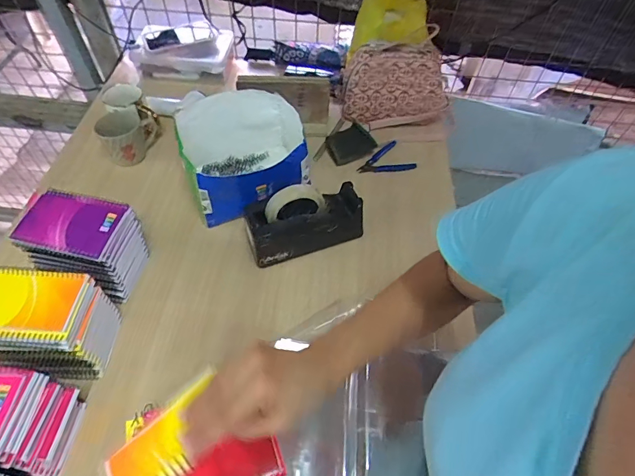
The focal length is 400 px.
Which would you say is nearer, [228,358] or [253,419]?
[253,419]

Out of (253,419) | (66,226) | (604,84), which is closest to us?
(253,419)

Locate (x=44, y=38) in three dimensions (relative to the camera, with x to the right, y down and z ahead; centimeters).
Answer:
(-75.4, -55.2, 111.8)

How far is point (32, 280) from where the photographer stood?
0.529 m

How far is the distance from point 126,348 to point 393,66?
2.540ft

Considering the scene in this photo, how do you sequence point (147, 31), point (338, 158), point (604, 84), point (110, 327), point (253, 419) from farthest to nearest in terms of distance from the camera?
point (604, 84)
point (147, 31)
point (338, 158)
point (110, 327)
point (253, 419)

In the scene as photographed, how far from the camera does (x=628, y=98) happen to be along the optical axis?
129.7 centimetres

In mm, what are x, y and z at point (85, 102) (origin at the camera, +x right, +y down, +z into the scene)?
(-740, -433, 1289)

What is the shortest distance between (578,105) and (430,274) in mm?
1187

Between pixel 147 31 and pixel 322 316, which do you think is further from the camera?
pixel 147 31

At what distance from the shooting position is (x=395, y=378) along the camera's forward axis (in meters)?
0.620

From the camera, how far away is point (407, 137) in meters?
0.981

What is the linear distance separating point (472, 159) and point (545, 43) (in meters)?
0.375

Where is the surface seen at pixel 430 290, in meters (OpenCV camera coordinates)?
(0.122, 0.056, 0.434)

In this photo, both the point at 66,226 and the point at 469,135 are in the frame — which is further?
the point at 469,135

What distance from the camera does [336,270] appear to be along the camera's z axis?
773 millimetres

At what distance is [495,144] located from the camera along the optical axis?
130.9 cm

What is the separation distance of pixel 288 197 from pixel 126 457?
0.423 meters

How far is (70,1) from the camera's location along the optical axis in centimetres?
100.4

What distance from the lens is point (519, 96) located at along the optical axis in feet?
4.269

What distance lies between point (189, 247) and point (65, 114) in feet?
3.059

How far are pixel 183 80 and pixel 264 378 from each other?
3.274 ft

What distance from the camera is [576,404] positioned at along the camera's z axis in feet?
0.685
